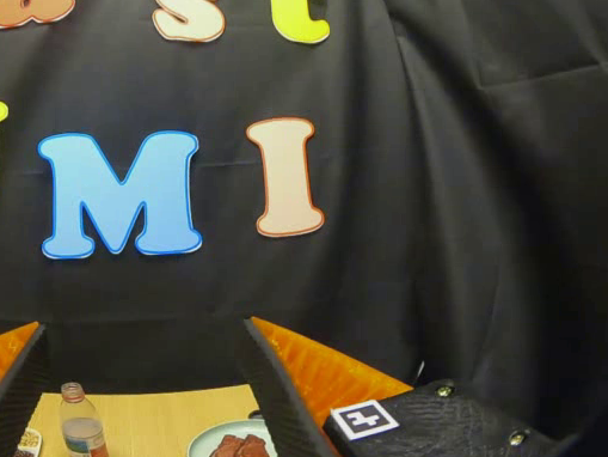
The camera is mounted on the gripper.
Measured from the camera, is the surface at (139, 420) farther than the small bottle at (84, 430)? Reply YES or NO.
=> YES
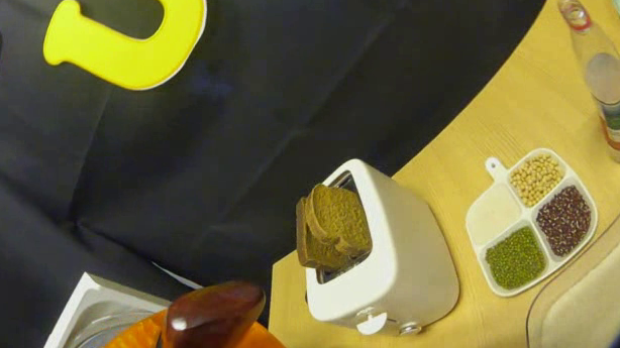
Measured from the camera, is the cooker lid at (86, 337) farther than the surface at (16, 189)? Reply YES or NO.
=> NO
